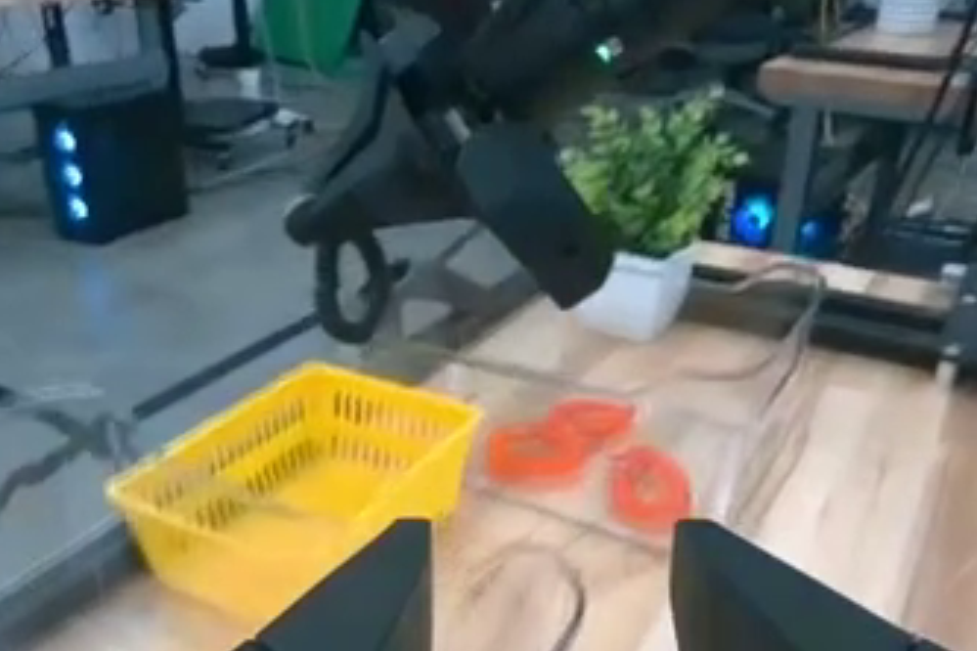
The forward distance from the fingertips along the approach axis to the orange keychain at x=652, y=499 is 37 centimeters.
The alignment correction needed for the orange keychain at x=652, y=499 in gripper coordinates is 9 centimeters right and 17 centimeters down.
